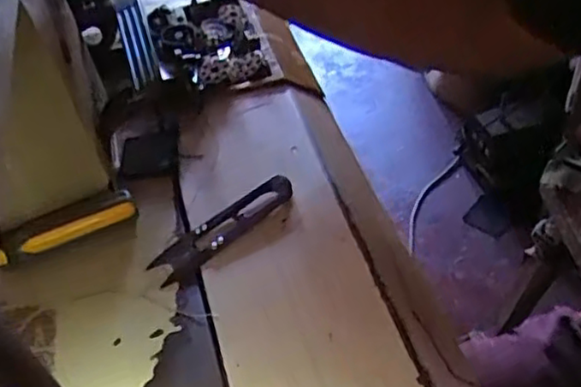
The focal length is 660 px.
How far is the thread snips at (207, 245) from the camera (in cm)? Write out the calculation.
Endpoints: (161, 284), (292, 185)
True size ≈ 9.9 cm
Apparent size = √((292 − 161)² + (284 − 185)²) = 164 px
Distance from the camera = focal length × true size ÷ apparent size = 660 × 9.9 ÷ 164 = 39.8 cm
